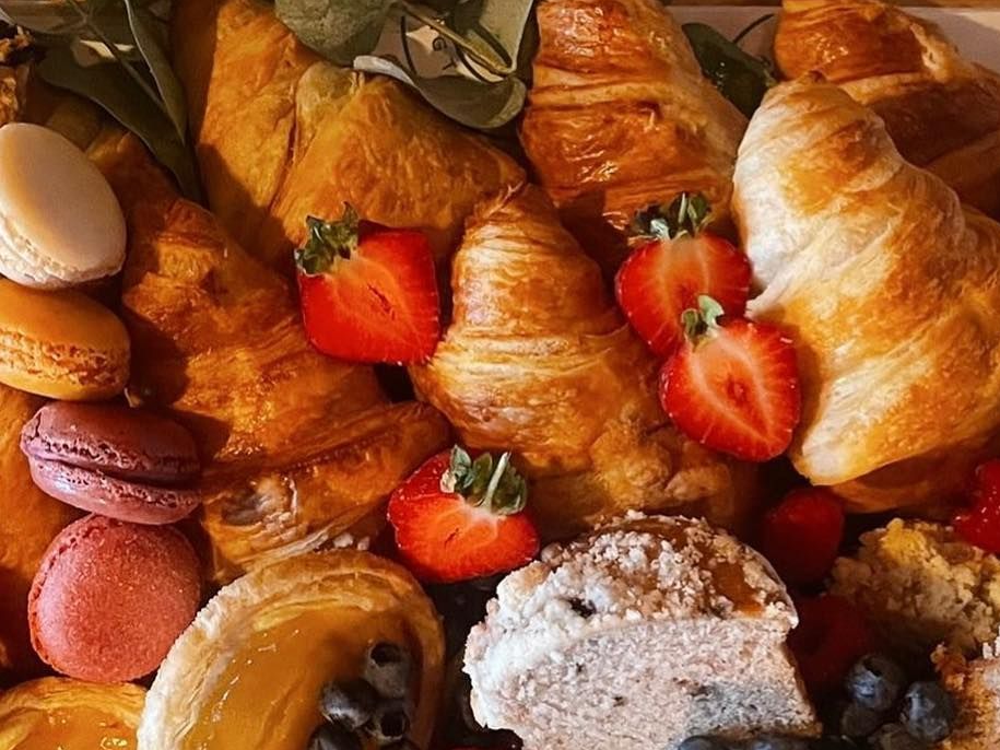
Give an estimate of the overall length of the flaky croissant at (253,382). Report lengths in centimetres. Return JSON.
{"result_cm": 11.4}

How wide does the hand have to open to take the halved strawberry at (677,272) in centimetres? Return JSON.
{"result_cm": 3.0}

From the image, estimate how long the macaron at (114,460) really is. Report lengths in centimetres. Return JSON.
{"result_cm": 4.2}

